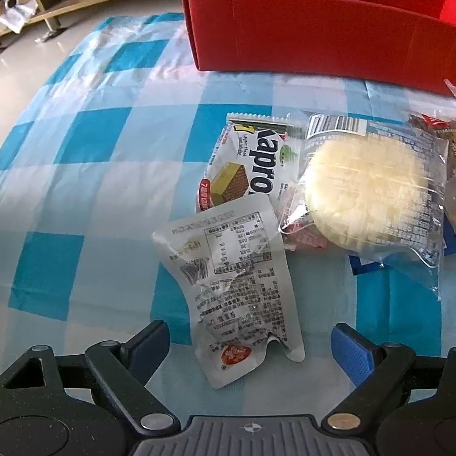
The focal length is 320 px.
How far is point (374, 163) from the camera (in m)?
0.13
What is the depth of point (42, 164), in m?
0.21
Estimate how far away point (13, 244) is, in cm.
18.9
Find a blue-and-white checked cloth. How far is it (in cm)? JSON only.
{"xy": [92, 172], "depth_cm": 20.4}
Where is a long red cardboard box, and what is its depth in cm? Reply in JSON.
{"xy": [338, 41], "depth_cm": 19.2}
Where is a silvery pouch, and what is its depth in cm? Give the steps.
Pixel: (236, 282)
Opposite edges: (208, 210), (259, 365)
Apparent span = √((259 - 208)² + (365 - 210)²) = 163 px
Actual span ≈ 8.5 cm
Depth = focal length · actual span / apparent span = 320 · 8.5 / 163 = 16.7 cm
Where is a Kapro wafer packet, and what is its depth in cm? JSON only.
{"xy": [249, 168], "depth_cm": 17.5}
